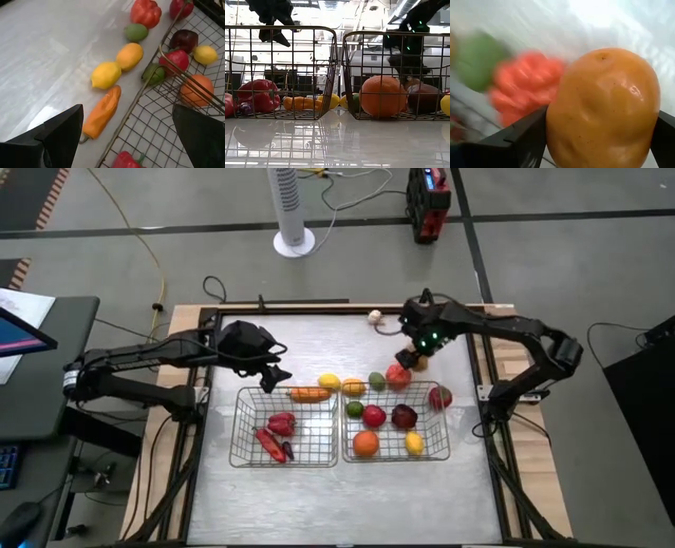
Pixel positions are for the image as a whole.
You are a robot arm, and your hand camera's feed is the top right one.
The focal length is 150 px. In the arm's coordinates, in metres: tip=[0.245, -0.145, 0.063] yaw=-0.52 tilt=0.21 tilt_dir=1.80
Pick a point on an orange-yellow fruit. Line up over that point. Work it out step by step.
Orange-yellow fruit: pixel (603, 108)
Where the gripper would land: (595, 111)
Offset right in the image: about 0.005 m
Offset up in the image: about 0.016 m
Image right, in the arm's axes = (cos(yaw), sin(yaw)) = (cos(-0.52), sin(-0.52)) = (0.868, -0.497)
Image up, in the arm's axes = (-sin(yaw), cos(yaw)) = (0.497, 0.868)
Move = offset right * image right + offset up * image up = 0.005 * (0.868, -0.497) + 0.016 * (0.497, 0.868) = (0.012, 0.011) m
New position = tip + move = (0.245, -0.145) + (0.012, 0.011) = (0.257, -0.134) m
Distance to move = sqrt(0.012^2 + 0.011^2) = 0.016 m
Lined up before the move (within 0.02 m)? 0.016 < 0.02, so yes
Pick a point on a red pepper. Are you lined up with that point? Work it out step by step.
Red pepper: pixel (522, 89)
Where the gripper would land: (595, 111)
Offset right in the image: about -0.065 m
Offset up in the image: about 0.010 m
Image right, in the arm's axes = (cos(yaw), sin(yaw)) = (cos(-0.52), sin(-0.52)) = (0.868, -0.497)
Image up, in the arm's axes = (-sin(yaw), cos(yaw)) = (0.497, 0.868)
Move = offset right * image right + offset up * image up = -0.065 * (0.868, -0.497) + 0.010 * (0.497, 0.868) = (-0.051, 0.041) m
New position = tip + move = (0.245, -0.145) + (-0.051, 0.041) = (0.194, -0.104) m
Distance to move = sqrt((-0.051)^2 + 0.041^2) = 0.065 m
Lined up (within 0.02 m)? 0.065 >= 0.02, so no
